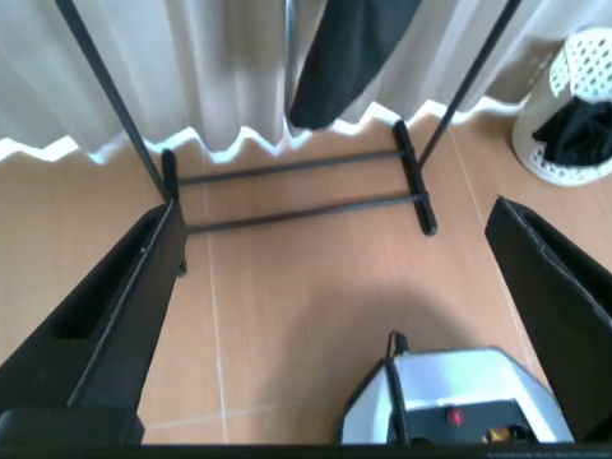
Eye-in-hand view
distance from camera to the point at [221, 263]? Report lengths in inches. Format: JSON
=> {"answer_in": 47.7}
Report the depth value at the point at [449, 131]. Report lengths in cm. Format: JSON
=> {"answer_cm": 142.4}
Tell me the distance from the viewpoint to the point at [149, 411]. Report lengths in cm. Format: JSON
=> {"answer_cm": 104.9}
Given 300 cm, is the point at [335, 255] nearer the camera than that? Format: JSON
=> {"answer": true}
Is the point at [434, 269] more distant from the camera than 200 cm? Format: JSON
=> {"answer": false}
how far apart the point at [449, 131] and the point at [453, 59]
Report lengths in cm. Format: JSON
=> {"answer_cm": 25.9}
